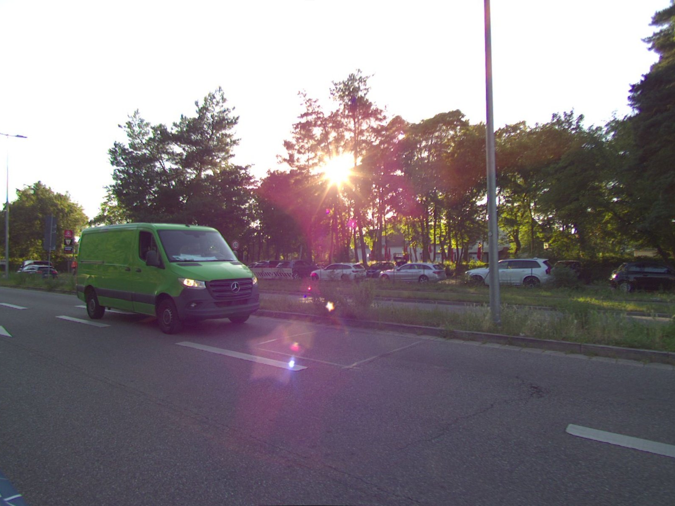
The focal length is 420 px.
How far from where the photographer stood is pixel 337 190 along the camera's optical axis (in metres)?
41.4

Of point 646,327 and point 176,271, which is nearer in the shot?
point 646,327

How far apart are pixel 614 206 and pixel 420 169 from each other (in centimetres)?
1584

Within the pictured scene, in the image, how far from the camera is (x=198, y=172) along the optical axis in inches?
1319

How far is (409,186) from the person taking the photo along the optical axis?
38651 millimetres

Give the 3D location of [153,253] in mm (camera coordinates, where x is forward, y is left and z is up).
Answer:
(10360, 4654, -4)

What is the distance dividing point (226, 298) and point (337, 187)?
34265mm

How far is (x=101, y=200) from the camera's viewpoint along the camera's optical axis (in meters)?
44.6

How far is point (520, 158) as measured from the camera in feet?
145

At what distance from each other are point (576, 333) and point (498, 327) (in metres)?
1.21

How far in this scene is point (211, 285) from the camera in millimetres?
8999

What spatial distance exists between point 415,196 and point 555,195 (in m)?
12.5

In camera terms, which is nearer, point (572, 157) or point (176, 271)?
point (176, 271)

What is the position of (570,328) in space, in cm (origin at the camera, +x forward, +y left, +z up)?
(735, -391, -123)

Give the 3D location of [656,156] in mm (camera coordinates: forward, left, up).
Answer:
(20758, -14980, 4433)

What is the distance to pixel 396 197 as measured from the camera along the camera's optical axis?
38.9m

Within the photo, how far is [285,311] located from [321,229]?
3792 cm

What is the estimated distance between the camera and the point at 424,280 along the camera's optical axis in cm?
2802

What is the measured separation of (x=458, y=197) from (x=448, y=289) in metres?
21.4

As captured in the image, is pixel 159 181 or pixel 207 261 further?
pixel 159 181

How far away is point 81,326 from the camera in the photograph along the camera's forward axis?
9354 millimetres

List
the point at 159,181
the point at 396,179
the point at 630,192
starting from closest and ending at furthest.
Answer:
the point at 630,192, the point at 159,181, the point at 396,179

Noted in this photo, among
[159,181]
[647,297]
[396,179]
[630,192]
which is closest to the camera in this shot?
[647,297]
